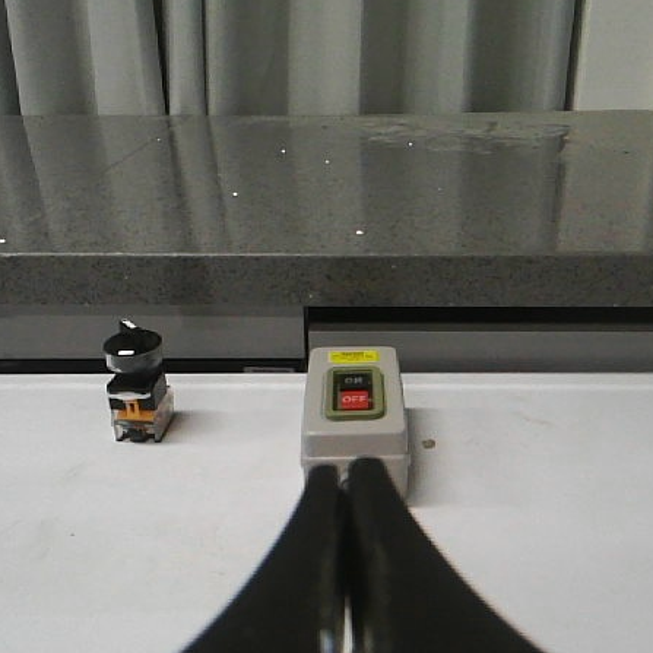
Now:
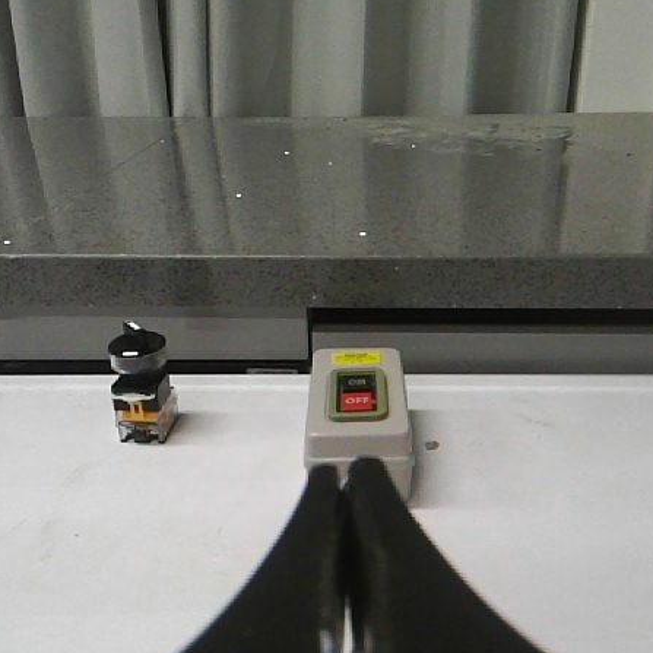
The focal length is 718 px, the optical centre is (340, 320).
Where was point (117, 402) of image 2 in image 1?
[113, 401]
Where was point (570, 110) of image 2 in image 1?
[568, 108]
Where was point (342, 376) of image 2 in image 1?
[339, 374]
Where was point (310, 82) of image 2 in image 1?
[307, 80]
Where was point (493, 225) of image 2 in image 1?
[490, 223]
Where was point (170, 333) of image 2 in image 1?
[166, 332]
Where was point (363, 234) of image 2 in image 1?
[359, 232]
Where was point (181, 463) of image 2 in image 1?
[177, 462]
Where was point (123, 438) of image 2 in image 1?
[119, 438]
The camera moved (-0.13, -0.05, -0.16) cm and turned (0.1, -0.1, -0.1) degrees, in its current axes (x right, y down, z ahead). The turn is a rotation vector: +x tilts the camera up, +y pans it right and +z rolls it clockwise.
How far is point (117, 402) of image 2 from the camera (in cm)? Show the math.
Same point in image 1: (113, 401)
Lens distortion: small
Without the rotation = (113, 401) rotated by (-0.1, 0.1, 0.1) degrees = (114, 402)
Shift in x = 114 - 117 = -3 px, too small to triangulate
Depth by eye ~ 44.4 cm
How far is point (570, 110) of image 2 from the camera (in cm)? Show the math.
Same point in image 1: (568, 108)
Lens distortion: small
Without the rotation = (568, 108) rotated by (-0.1, 0.1, 0.1) degrees = (570, 110)
Shift in x = 570 - 570 = 0 px, too small to triangulate
Depth by eye ~ 109.6 cm
